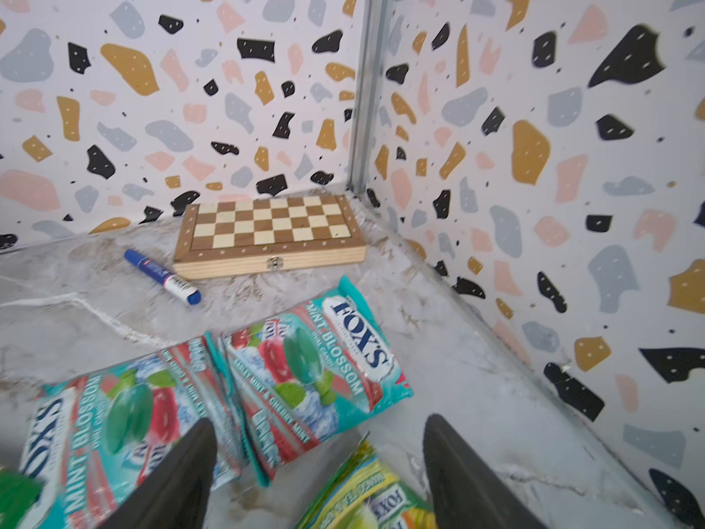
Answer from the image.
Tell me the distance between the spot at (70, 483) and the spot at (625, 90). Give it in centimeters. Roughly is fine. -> approximately 49 cm
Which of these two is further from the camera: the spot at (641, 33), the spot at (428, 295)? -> the spot at (428, 295)
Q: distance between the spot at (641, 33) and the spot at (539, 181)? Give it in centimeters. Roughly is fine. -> approximately 12 cm
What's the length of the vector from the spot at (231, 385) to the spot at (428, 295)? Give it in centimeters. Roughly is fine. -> approximately 25 cm
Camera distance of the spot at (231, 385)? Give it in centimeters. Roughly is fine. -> approximately 25 cm
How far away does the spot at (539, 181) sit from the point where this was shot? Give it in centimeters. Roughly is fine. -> approximately 33 cm
